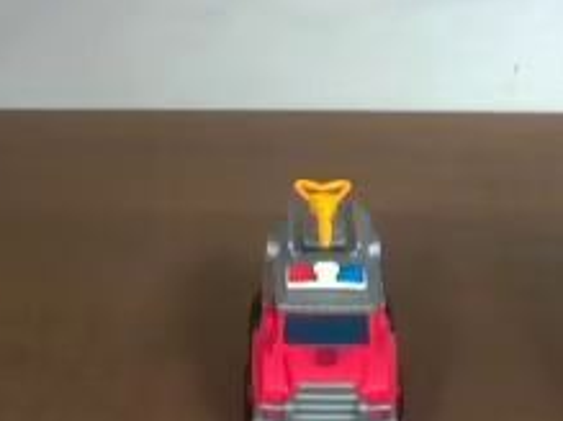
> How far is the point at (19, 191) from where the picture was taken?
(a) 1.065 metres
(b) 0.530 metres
(b)
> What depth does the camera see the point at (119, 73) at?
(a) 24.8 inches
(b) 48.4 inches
(a)
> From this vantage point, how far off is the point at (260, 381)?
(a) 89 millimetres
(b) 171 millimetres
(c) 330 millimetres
(c)
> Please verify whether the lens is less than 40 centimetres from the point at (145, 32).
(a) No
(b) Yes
(a)
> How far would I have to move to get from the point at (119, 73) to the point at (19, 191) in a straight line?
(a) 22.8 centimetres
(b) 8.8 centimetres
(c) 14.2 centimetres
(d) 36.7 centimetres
(c)
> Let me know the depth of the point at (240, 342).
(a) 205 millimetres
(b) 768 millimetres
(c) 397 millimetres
(c)
